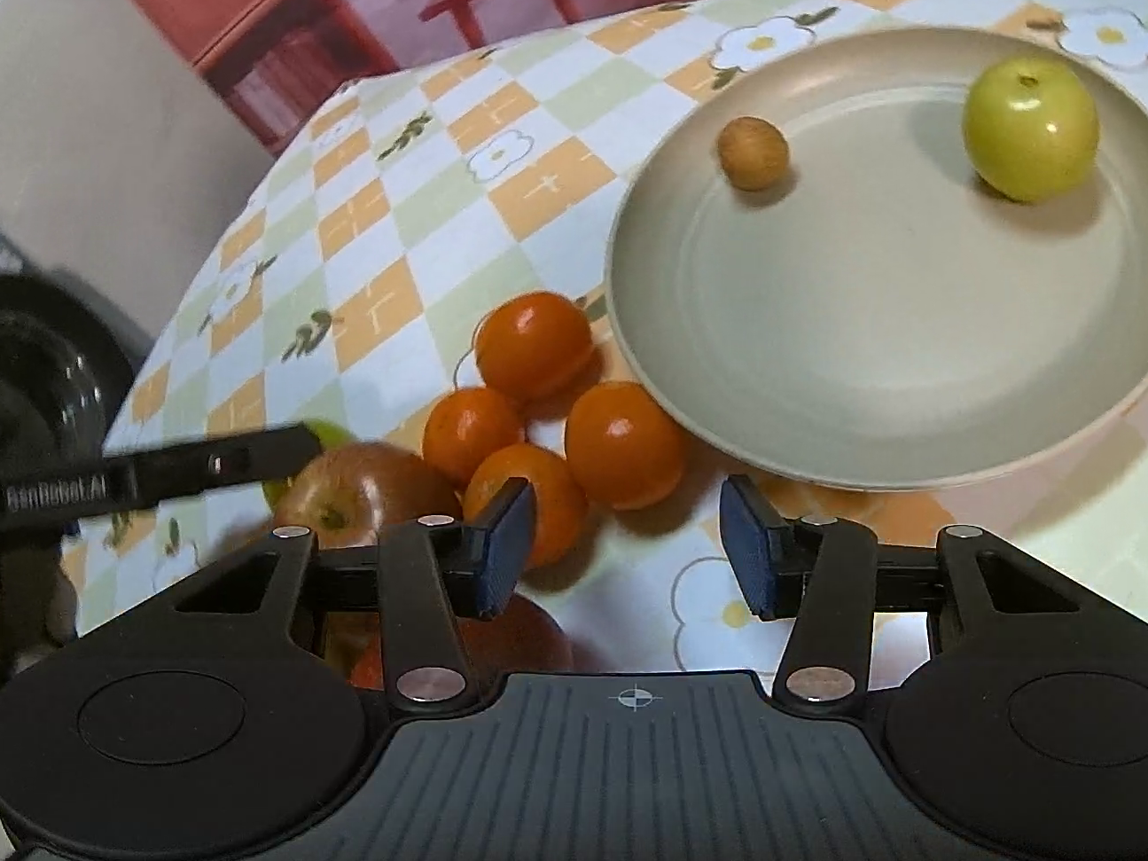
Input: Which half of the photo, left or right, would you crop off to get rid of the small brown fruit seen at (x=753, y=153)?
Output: right
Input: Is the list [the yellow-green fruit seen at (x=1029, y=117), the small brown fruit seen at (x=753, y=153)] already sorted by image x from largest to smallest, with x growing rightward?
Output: yes
